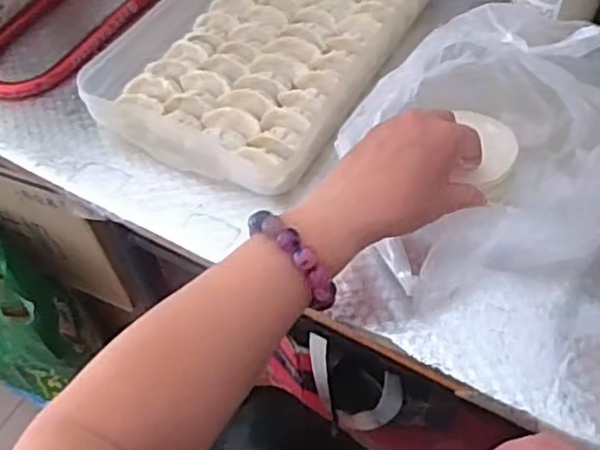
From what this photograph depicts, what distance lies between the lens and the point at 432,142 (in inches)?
16.30

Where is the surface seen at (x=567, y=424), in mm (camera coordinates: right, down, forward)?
(166, 124, 427)

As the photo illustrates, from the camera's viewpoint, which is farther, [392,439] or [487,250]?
[392,439]

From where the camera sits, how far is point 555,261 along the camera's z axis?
474mm

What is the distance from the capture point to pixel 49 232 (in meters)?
0.813

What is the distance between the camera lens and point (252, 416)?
2.259 ft

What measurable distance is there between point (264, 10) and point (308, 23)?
0.047 m

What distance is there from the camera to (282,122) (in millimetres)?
555

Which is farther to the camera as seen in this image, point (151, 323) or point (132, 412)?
point (151, 323)

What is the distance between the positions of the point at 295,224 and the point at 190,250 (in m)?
0.150

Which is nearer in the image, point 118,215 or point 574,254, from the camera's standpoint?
point 574,254

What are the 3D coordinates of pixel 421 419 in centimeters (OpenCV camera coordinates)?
(15.2, 24.4, 85.3)

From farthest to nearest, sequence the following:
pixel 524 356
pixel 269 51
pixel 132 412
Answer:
pixel 269 51 → pixel 524 356 → pixel 132 412

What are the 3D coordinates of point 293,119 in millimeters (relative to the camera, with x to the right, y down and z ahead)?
(-6, -88, 554)

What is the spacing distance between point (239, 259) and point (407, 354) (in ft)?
0.468

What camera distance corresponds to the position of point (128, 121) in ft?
1.838

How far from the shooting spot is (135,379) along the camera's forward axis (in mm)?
345

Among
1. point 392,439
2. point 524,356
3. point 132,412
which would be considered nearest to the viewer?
point 132,412

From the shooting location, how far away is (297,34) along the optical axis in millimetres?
613

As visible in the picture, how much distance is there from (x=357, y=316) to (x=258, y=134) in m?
0.171

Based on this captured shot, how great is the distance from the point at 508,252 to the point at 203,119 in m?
0.266

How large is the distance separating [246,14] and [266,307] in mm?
354

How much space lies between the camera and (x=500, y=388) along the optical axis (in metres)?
0.444
